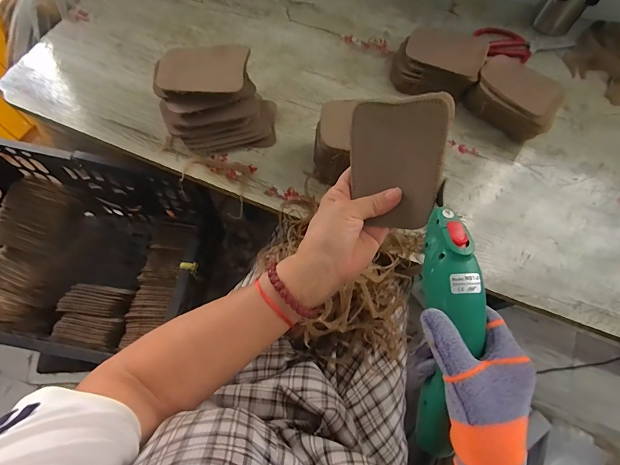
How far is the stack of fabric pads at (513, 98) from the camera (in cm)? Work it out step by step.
Edge pixels: (479, 73), (554, 119)
Real size across the line of sight ≈ 14.1 cm
Size in pixels = √((554 − 479)² + (119 − 73)²) = 88 px
Focal length ≈ 350 px
Distance from the camera = focal length × real size / size in pixels = 350 × 14.1 / 88 = 56.1 cm
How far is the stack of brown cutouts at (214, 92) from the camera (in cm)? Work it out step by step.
Edge pixels: (159, 106), (276, 106)
Real size across the line of sight ≈ 16.6 cm
Size in pixels = 276 − 159 = 117 px
Distance from the camera = focal length × real size / size in pixels = 350 × 16.6 / 117 = 49.7 cm
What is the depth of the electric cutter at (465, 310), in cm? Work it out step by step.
Edge pixels: (453, 211), (444, 457)
Real size across the line of sight ≈ 21.5 cm
Size in pixels = √((453 − 444)² + (457 − 211)²) = 246 px
Distance from the camera = focal length × real size / size in pixels = 350 × 21.5 / 246 = 30.6 cm
